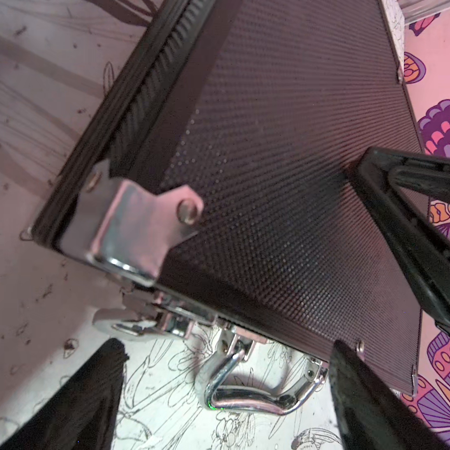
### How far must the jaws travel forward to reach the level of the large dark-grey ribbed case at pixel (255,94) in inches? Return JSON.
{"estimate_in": 1.2}

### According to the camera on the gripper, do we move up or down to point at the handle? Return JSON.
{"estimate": "down"}

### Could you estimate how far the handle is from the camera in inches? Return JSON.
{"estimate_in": 6.0}

